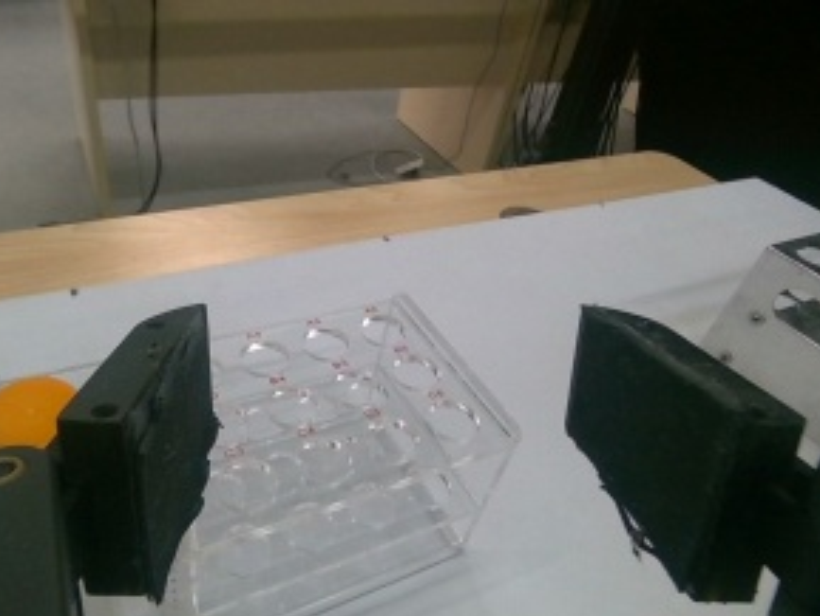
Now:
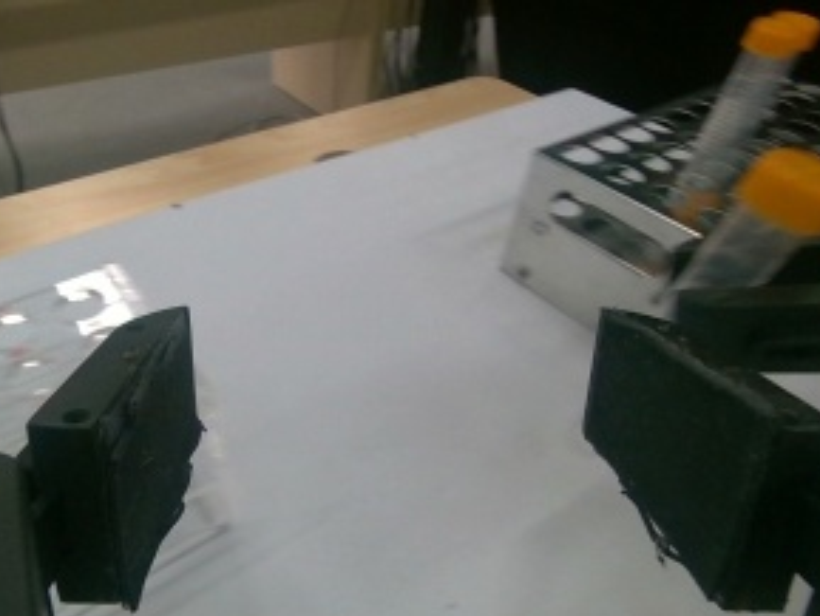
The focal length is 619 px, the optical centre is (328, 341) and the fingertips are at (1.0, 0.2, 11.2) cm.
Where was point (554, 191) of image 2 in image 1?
[781, 286]
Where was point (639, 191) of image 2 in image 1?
out of view
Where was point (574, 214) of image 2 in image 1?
[784, 308]
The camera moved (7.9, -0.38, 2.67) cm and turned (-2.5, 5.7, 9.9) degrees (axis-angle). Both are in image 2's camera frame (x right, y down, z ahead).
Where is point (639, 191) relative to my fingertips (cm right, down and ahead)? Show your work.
Same point in image 1: out of view, so can't triangulate
Depth ≈ 27.9 cm
Right of the camera ≈ 14.2 cm
Down from the camera ≈ -6.8 cm
Offset = (right, down, depth) - fingertips = (14.2, -6.8, 27.9) - (1.0, 0.2, 11.2) = (13.2, -7.0, 16.7) cm
If I closed now, would that point be between the fingertips? no
